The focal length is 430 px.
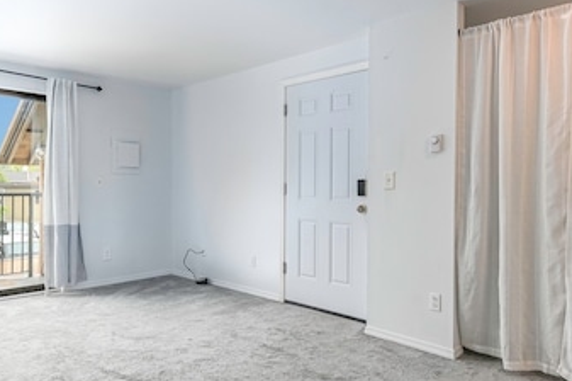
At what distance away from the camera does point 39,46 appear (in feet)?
11.9

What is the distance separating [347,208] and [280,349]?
4.48 feet

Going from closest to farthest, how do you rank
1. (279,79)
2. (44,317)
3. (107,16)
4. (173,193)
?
(107,16) → (44,317) → (279,79) → (173,193)

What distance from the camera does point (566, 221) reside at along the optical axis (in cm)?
258

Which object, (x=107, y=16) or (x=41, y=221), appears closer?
(x=107, y=16)

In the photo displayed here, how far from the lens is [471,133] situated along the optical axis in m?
2.91

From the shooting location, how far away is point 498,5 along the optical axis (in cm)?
299

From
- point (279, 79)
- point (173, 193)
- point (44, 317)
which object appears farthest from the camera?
point (173, 193)

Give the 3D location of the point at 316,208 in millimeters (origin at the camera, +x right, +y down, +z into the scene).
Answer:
(267, 167, 3998)

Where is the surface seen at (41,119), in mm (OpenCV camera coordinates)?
(-2675, -765, 4517)

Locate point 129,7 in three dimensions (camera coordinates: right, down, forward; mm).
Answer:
(-1055, -1221, 2814)

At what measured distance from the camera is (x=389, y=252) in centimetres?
321

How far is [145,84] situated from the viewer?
5.08 meters

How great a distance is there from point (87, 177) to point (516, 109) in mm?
4134

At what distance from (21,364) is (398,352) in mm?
2457

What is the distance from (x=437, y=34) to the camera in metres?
2.98

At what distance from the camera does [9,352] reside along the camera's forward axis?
2.80 meters

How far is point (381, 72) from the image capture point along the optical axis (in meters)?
3.23

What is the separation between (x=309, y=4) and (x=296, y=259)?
229 cm

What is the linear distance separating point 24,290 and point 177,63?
2.82 metres

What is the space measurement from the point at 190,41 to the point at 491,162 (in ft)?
8.13

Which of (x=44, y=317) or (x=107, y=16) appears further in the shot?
(x=44, y=317)
